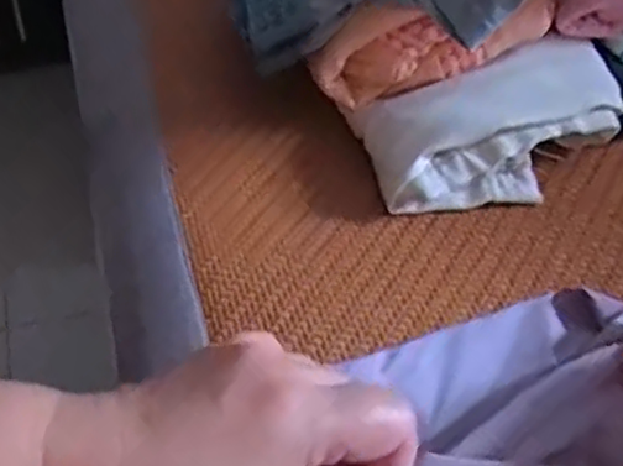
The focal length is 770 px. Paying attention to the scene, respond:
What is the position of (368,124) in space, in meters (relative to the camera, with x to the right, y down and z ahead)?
(0.029, -0.057, 0.408)

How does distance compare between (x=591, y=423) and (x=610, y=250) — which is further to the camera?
(x=610, y=250)

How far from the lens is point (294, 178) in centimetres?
40.6

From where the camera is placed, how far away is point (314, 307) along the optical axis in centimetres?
36.0

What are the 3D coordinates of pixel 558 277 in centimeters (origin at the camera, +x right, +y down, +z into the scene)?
(11.2, 1.9, 38.8)

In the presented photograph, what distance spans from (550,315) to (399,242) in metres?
0.072

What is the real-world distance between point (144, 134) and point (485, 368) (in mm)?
206

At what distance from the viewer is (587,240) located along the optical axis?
0.400 metres

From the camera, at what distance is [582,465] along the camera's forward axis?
30.4 cm

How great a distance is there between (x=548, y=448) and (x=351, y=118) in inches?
7.40

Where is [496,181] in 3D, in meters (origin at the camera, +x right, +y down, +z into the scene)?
(0.090, -0.027, 0.404)

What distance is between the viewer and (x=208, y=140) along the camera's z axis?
0.418 metres

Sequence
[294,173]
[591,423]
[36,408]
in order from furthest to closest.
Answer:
1. [294,173]
2. [591,423]
3. [36,408]

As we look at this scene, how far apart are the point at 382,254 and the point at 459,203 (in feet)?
0.165

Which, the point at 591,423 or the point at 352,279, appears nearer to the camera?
the point at 591,423

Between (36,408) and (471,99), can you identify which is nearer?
(36,408)

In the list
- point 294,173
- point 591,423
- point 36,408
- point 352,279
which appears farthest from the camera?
point 294,173

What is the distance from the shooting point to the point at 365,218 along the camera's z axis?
39.4 cm

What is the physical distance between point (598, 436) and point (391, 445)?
99mm

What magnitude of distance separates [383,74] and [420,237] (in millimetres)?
84

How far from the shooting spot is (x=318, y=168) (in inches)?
16.21

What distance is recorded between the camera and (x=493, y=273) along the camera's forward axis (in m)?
0.385

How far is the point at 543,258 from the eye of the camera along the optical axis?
39.3cm
